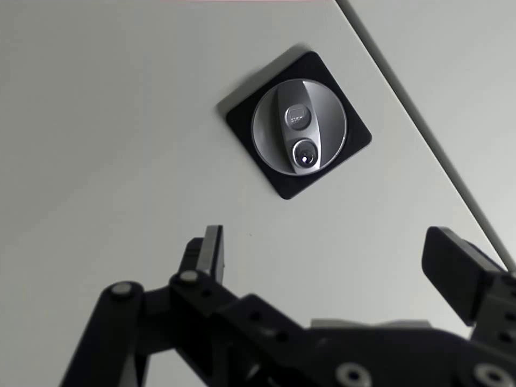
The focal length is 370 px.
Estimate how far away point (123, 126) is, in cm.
29.4
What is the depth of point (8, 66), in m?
0.285
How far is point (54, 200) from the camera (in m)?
0.306
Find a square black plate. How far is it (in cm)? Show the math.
Location: (308, 67)
Opposite edges: (252, 159), (343, 93)
Size in pixels = √((343 − 252)² + (159 − 93)²) = 112 px
Physical size ≈ 8.6 cm
Depth = focal length × physical size / size in pixels = 370 × 8.6 / 112 = 28.4 cm
